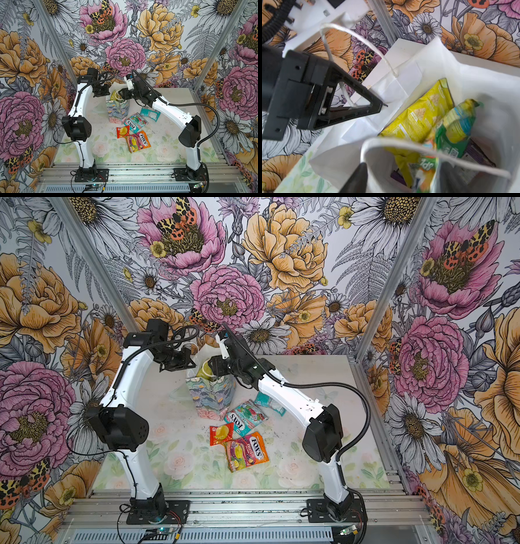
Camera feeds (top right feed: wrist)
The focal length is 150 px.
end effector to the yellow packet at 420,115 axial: 10.8 centimeters
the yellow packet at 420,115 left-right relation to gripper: right
